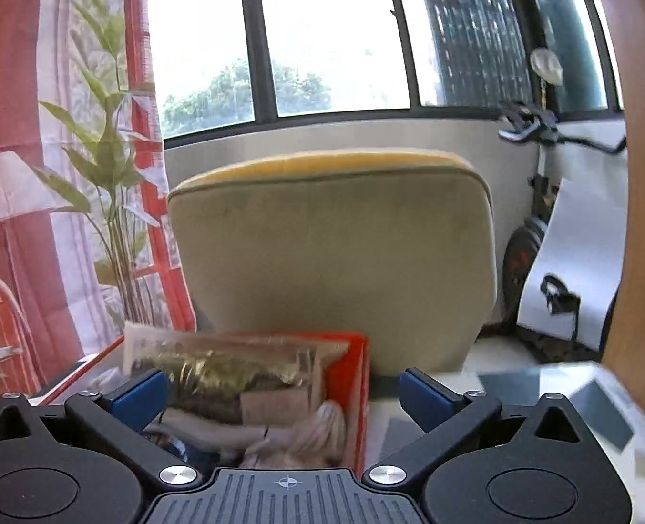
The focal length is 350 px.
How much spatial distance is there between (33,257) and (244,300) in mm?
417

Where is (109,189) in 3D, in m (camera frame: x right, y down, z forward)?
(-0.469, -0.172, 0.683)

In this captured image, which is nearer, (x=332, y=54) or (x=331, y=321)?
(x=331, y=321)

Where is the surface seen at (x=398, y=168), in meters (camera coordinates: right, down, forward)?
(0.079, -0.096, 0.353)

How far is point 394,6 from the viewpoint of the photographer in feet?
4.850

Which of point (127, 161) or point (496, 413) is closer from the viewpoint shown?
point (496, 413)

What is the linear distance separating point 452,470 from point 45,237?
0.715 meters

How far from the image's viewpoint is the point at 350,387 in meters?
0.365

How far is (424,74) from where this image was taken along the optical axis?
5.223ft

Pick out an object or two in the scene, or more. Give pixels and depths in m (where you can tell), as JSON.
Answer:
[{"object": "leafy plant", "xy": [110, 155], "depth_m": 0.678}, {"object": "exercise bike", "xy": [534, 221], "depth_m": 1.247}, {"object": "broad window", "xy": [329, 35]}]

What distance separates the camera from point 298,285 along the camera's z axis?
0.444 metres

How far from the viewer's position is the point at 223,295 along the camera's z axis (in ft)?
1.602

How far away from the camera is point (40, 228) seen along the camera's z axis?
0.507m

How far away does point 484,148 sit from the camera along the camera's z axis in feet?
4.979

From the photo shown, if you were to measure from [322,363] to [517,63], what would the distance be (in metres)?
2.016

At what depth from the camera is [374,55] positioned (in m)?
1.572

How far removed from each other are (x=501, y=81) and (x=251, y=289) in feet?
6.069

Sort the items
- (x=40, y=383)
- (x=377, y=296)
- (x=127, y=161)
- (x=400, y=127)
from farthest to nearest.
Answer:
(x=400, y=127) → (x=127, y=161) → (x=40, y=383) → (x=377, y=296)
